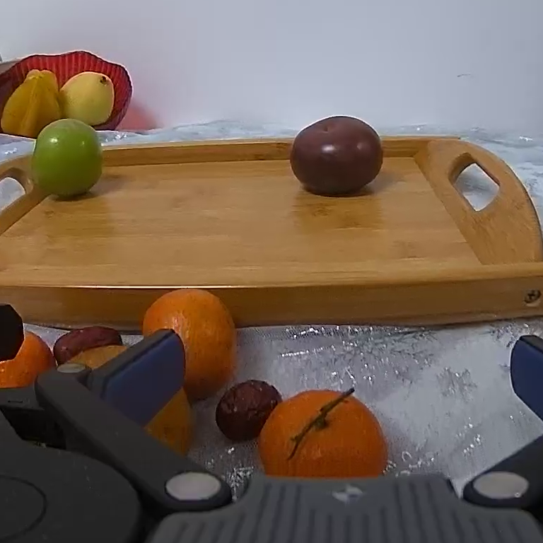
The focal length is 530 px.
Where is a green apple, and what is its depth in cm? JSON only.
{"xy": [66, 158], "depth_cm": 33.7}
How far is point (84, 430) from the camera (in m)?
0.067
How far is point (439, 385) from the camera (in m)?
0.196
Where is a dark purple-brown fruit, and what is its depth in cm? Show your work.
Location: (334, 154)
Opposite edges: (290, 155), (382, 155)
Apparent span = 382 - 290 = 92 px
Real span ≈ 6.3 cm
Distance from the camera = focal length · real span / apparent span = 530 · 6.3 / 92 = 36.3 cm
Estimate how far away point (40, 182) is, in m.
0.340
